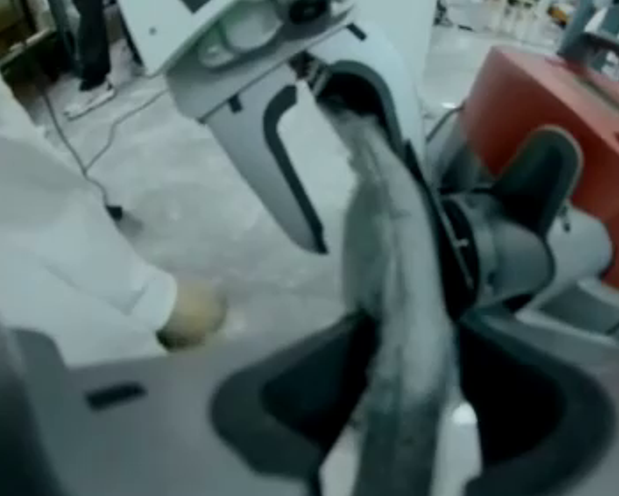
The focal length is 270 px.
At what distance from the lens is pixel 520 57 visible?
106 mm

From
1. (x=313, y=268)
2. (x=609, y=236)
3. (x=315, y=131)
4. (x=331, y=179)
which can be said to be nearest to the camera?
(x=609, y=236)

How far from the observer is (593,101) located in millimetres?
76

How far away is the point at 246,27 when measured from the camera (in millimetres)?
97

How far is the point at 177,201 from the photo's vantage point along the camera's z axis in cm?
71.1

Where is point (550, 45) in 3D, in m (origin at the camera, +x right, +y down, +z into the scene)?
(2.179, -1.918, 1.325)

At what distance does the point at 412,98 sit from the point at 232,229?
559 mm

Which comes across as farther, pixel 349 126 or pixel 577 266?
pixel 349 126

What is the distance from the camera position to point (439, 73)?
3.280 feet

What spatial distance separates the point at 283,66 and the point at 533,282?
166 millimetres

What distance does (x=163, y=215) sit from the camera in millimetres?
692

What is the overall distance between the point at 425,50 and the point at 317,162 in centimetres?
60.9

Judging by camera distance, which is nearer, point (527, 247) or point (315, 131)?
point (527, 247)

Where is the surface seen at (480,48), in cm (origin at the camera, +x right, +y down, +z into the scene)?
(107.0, -134.7, 120.5)

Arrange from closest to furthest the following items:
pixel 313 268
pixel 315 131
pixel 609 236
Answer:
pixel 609 236, pixel 313 268, pixel 315 131

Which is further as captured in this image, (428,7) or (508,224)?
(428,7)

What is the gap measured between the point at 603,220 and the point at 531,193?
50 mm

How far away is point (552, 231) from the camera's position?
87 mm

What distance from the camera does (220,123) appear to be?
0.416ft

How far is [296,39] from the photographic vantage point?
0.359 feet

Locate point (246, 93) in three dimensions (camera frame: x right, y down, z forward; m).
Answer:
(-0.035, -0.073, 0.123)

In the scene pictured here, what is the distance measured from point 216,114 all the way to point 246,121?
0.050 ft

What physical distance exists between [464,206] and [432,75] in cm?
127.9
